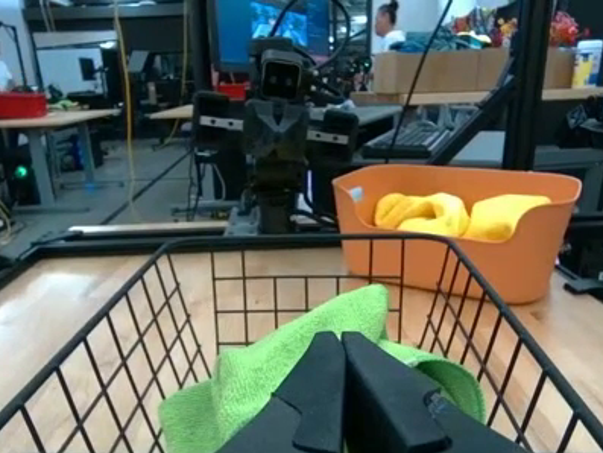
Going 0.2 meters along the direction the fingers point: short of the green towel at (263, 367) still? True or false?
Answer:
false
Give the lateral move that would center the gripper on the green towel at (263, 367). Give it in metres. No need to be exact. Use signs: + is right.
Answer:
-0.03
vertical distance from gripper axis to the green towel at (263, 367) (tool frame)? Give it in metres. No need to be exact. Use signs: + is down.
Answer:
0.08
